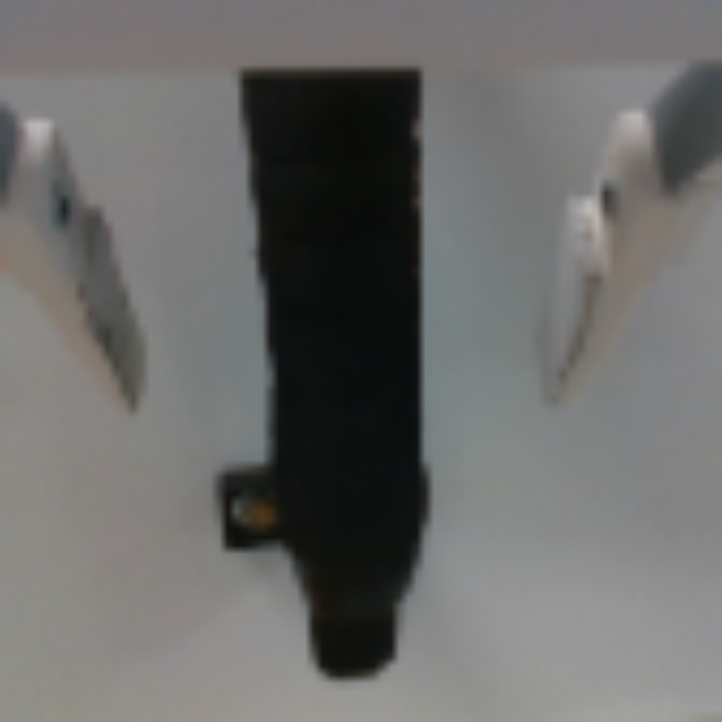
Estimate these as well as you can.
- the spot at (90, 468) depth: 11 inches
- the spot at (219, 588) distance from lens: 12 inches
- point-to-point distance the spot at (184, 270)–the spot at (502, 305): 4 inches
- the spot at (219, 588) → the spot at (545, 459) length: 5 inches
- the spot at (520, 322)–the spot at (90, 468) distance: 6 inches
